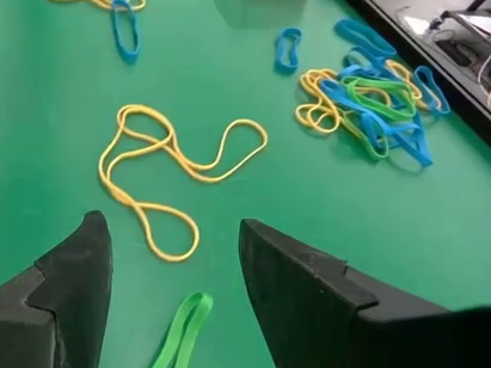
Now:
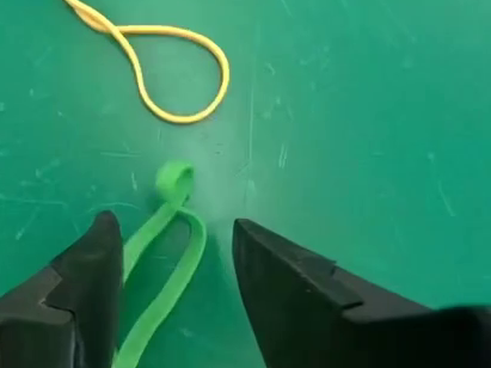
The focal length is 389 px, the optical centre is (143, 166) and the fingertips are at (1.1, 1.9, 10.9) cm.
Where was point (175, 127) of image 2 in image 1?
[167, 265]
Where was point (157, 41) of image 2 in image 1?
[156, 214]
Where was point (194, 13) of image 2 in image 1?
[178, 202]
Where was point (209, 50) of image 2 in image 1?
[186, 221]
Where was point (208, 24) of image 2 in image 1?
[185, 208]
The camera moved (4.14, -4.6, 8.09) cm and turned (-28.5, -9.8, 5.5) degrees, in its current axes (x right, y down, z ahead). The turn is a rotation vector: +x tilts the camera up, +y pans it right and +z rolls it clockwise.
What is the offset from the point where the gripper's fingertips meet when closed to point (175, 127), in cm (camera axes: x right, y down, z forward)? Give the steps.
Same point in image 1: (167, 265)
Lens distortion: small
Corrected for the turn = (167, 265) rotated by (28.5, 9.8, -5.5) degrees = (237, 61)
Shift in y = 61 - 127 = -66 px
Pixels from centre = 61 - 166 = -105 px
Depth = (focal length * move down - pixels from centre * move ahead) / shift = (389 * (-4.6) - (-105) * 8.09) / (-66) = (-1789.4 - (-849.45)) / (-66) = -939.95 / (-66) = 14.2 cm
Right of the camera = (x - centre x) * depth / focal length = (175 - 143) * 14.2 / 389 = 1.2 cm
Down from the camera = (y - centre y) * depth / focal length = (127 - 166) * 14.2 / 389 = -1.4 cm
Offset = (right, down, depth) - fingertips = (1.2, -1.4, 14.2) - (1.1, 1.9, 10.9) = (0.1, -3.3, 3.3) cm
Between the fingers? no
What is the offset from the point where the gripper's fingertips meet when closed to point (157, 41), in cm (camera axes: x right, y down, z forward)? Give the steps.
Same point in image 1: (156, 214)
Lens distortion: small
Corrected for the turn = (156, 214) rotated by (28.5, 9.8, -5.5) degrees = (223, 6)
Shift in x = 223 - 157 = 66 px
Pixels from centre = 223 - 143 = 80 px
Depth = (focal length * move right - pixels from centre * move ahead) / shift = (389 * 4.14 - 80 * 8.09) / 66 = (1610.46 - 647.2) / 66 = 963.26 / 66 = 14.6 cm
Right of the camera = (x - centre x) * depth / focal length = (157 - 143) * 14.6 / 389 = 0.5 cm
Down from the camera = (y - centre y) * depth / focal length = (41 - 166) * 14.6 / 389 = -4.7 cm
Offset = (right, down, depth) - fingertips = (0.5, -4.7, 14.6) - (1.1, 1.9, 10.9) = (-0.6, -6.6, 3.7) cm
Between the fingers? no
